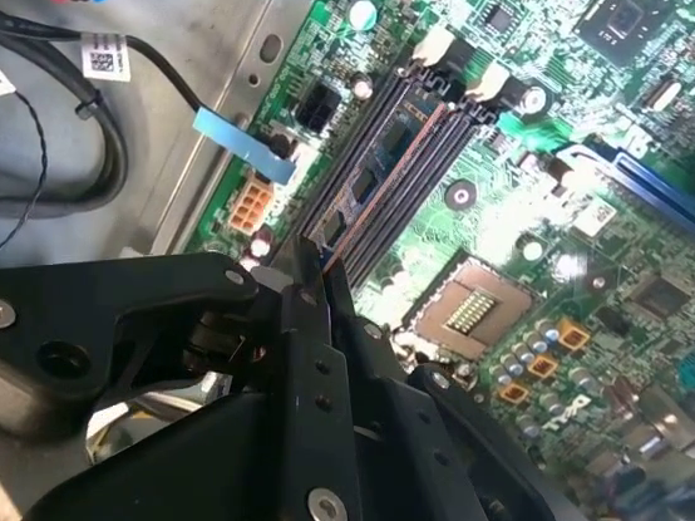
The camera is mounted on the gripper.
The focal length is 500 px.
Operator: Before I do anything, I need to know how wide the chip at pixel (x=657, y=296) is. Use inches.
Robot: about 0.6 in
